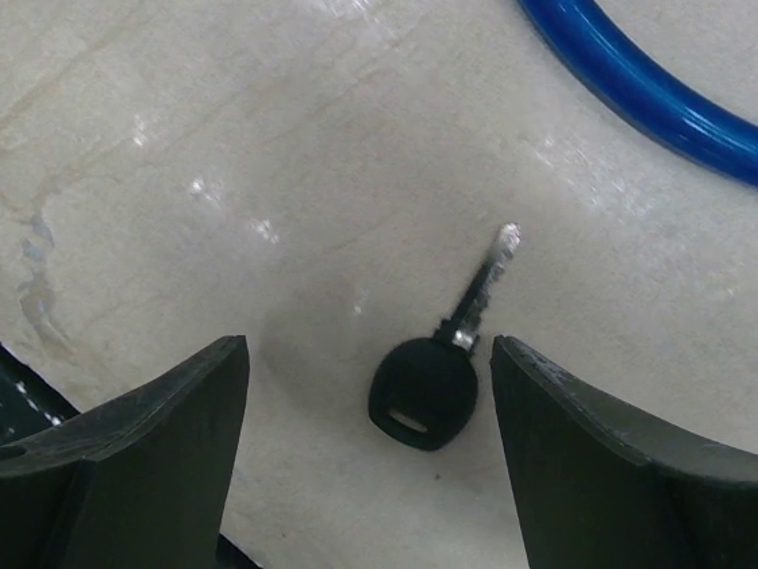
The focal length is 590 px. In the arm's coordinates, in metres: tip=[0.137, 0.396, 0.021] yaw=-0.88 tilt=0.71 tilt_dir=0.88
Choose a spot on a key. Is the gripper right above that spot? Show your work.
Key: pixel (454, 338)
Spot straight below the gripper: (375, 346)
Offset right in the picture ≈ 0.021 m
Offset up in the picture ≈ 0.003 m
Picture right, in the arm's axes = (cos(yaw), sin(yaw)) = (cos(-0.88), sin(-0.88)) = (0.637, -0.771)
Picture up, in the arm's axes = (-sin(yaw), cos(yaw)) = (0.771, 0.637)
Move = offset right × picture right + offset up × picture up = 0.021 × (0.637, -0.771) + 0.003 × (0.771, 0.637) = (0.016, -0.014) m
New position = tip + move = (0.137, 0.396) + (0.016, -0.014) = (0.153, 0.382) m
Distance to move = √(0.016² + (-0.014)²) = 0.021 m
Lined up (within 0.02 m)? 0.021 ≥ 0.02, so no
